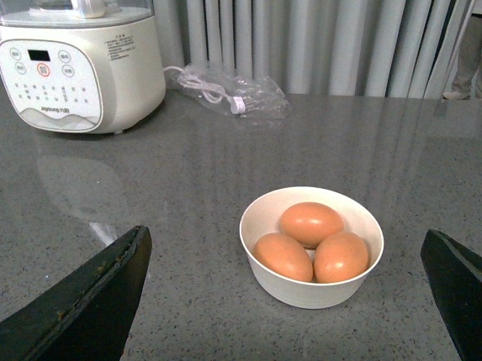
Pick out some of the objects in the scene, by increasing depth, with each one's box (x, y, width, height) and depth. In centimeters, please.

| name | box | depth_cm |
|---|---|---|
| brown egg | [314, 232, 54, 51] | 25.6 |
| brown egg | [253, 233, 60, 49] | 26.4 |
| brown egg | [279, 202, 65, 47] | 29.6 |
| white bowl | [240, 186, 144, 123] | 30.9 |
| clear plastic bag | [165, 62, 125, 57] | 65.0 |
| white power cable | [164, 66, 68, 38] | 65.5 |

